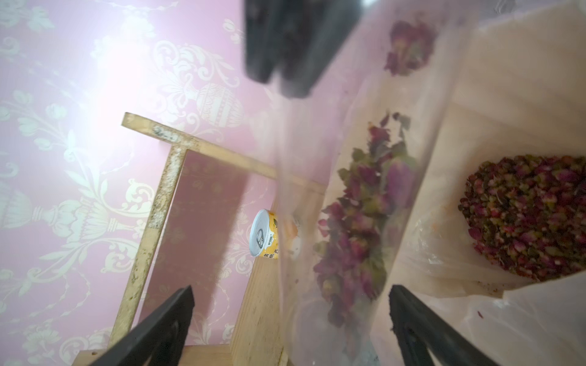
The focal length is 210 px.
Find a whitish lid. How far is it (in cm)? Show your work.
Position in the image: (259, 230)
Opposite edges: (258, 254), (259, 211)
Span in the image = √((259 - 258)² + (254 - 211)²) = 43 px
Real span ≈ 7.1 cm
Depth = focal length × real span / span in the image = 210 × 7.1 / 43 = 34.7 cm
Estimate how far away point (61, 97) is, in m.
0.34
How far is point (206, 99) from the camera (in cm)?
42.7
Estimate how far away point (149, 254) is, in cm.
21.5
